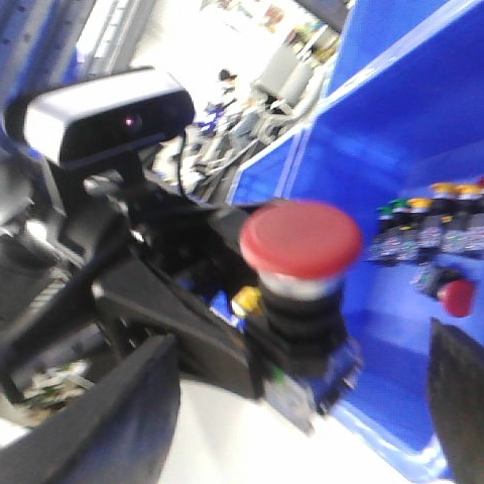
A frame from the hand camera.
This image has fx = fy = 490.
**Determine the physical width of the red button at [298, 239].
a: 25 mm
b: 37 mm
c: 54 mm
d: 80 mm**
b

